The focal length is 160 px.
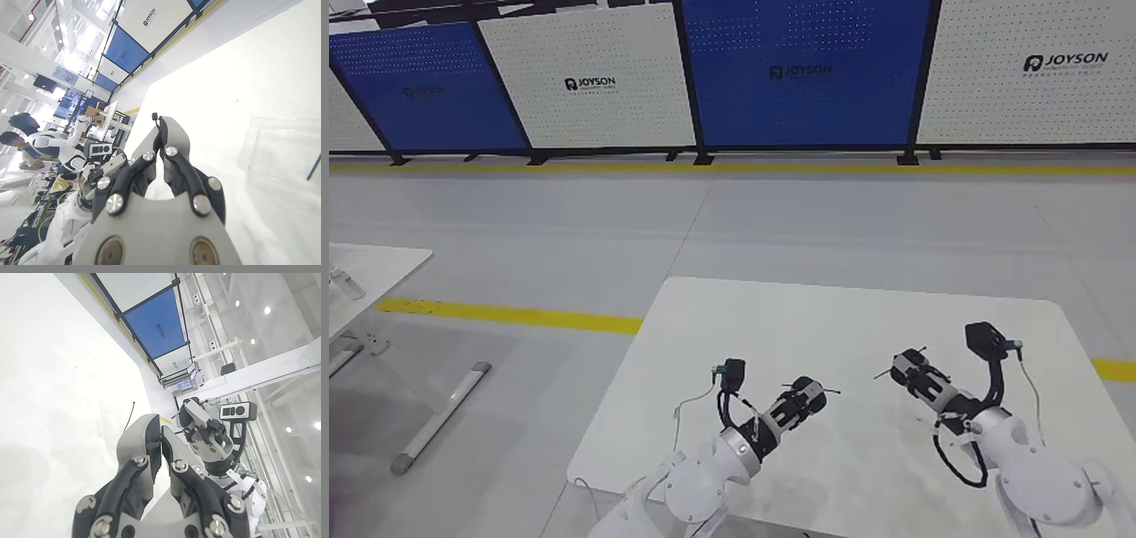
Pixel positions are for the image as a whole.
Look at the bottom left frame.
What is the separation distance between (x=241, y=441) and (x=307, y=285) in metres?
3.402

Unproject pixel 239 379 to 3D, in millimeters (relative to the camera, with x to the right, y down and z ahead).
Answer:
(1435, -473, 2930)

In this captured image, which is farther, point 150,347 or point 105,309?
point 150,347

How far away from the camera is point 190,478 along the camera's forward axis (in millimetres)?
78

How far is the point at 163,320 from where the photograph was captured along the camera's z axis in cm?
256.6

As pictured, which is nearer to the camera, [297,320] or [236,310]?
[297,320]

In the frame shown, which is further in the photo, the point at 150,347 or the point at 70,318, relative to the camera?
the point at 150,347

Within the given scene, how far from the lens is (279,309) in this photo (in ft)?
9.748

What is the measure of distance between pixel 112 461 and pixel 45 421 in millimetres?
169

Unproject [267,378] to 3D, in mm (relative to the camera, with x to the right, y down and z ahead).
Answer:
(1796, -448, 2678)

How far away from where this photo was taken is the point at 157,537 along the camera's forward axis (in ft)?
0.172

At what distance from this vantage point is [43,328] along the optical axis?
28.1 cm

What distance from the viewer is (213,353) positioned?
431.5cm

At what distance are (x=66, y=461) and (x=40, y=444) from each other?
0.153 feet

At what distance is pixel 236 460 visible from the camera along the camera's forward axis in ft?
0.891

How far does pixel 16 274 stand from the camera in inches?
10.10

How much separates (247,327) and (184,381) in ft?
6.624

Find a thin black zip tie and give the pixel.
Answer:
(130, 416)
